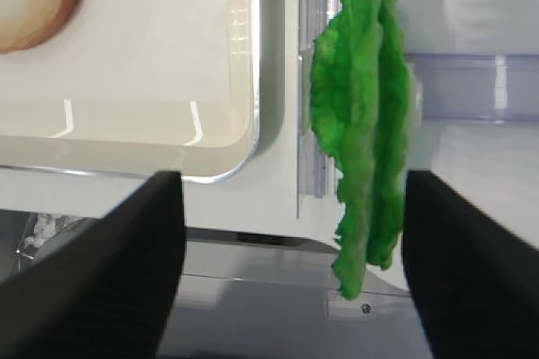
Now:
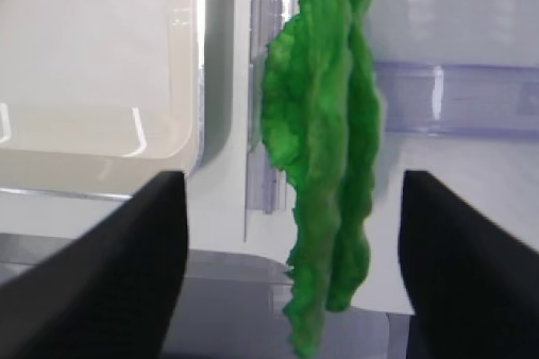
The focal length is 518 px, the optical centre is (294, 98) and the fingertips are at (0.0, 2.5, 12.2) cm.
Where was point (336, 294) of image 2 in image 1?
[376, 245]
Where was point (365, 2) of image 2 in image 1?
out of view
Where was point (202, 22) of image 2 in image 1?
[257, 21]
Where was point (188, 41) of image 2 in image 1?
[245, 39]
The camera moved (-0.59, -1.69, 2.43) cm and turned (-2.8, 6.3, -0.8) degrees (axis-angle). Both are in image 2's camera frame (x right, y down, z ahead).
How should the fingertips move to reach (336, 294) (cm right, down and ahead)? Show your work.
In image 1: (376, 245)
Lens distortion: small
Corrected for the turn = (376, 245) rotated by (2.8, -6.3, 0.8) degrees = (316, 217)
Parallax in y = 217 - 294 = -77 px
Pixels from centre = 217 - 98 = 119 px
Depth = (focal length * move down - pixels from centre * move ahead) / parallax = (518 * (-1.69) - 119 * 2.43) / (-77) = (-875.42 - 289.17) / (-77) = -1164.59 / (-77) = 15.1 cm
Right of the camera = (x - centre x) * depth / focal length = (336 - 294) * 15.1 / 518 = 1.2 cm
Down from the camera = (y - centre y) * depth / focal length = (294 - 98) * 15.1 / 518 = 5.7 cm
From the fingertips = (right, down, depth) - fingertips = (1.2, 5.7, 15.1) - (0.0, 2.5, 12.2) = (1.2, 3.2, 2.9) cm
Between the fingers? no
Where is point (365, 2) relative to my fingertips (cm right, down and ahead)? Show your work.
In image 1: out of view, so can't triangulate
Depth ~ 16.2 cm
Right of the camera = (x - centre x) * depth / focal length = (365 - 294) * 16.2 / 518 = 2.2 cm
Down from the camera = (y - centre y) * depth / focal length = (2 - 98) * 16.2 / 518 = -3.0 cm
From the fingertips = (right, down, depth) - fingertips = (2.2, -3.0, 16.2) - (0.0, 2.5, 12.2) = (2.2, -5.5, 4.0) cm
Between the fingers? no
